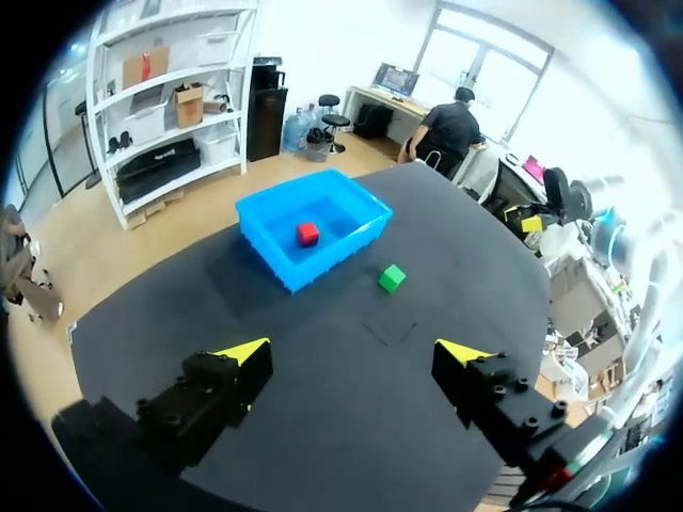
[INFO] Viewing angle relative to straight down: 42°
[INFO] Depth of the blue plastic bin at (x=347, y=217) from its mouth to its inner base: 6.9 cm
